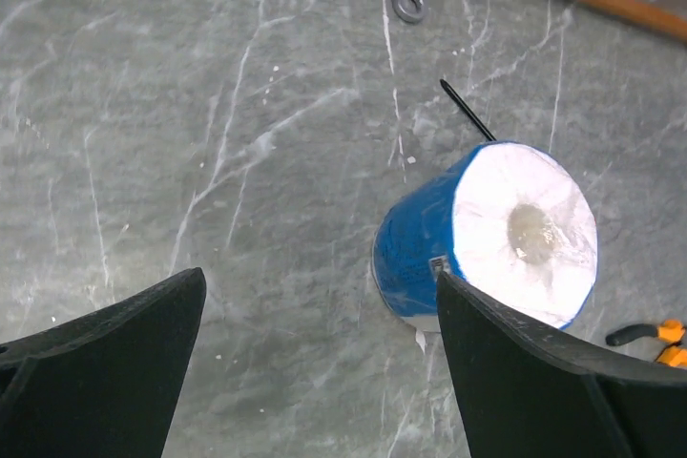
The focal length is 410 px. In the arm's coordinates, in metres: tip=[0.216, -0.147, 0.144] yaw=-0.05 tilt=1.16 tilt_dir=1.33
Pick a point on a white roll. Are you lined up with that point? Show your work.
White roll: pixel (523, 221)
Where the gripper would land if lowered straight down: (243, 301)
Offset right in the picture ≈ 0.132 m
Offset up in the picture ≈ 0.042 m
Picture right, in the arm's axes = (cos(yaw), sin(yaw)) = (cos(-0.05), sin(-0.05)) = (0.999, -0.050)
Picture up, in the arm's axes = (-sin(yaw), cos(yaw)) = (0.050, 0.999)
Move = offset right × picture right + offset up × picture up = 0.132 × (0.999, -0.050) + 0.042 × (0.050, 0.999) = (0.134, 0.035) m
Target = tip + move = (0.216, -0.147) + (0.134, 0.035) = (0.350, -0.112) m
Distance to move = √(0.134² + 0.035²) = 0.138 m
Lined up (within 0.02 m)? 0.138 ≥ 0.02, so no
